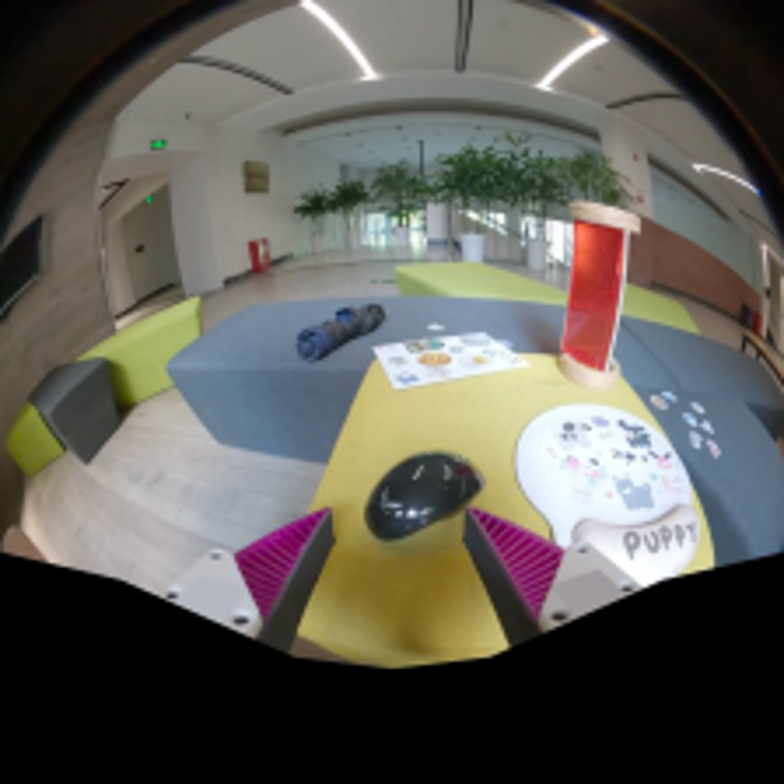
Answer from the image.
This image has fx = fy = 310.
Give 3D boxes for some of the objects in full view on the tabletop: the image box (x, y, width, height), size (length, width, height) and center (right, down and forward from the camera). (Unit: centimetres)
black computer mouse: [364, 452, 119, 87]; [9.7, 4.9, 3.2]; [2.6, 8.3, 23.2] cm

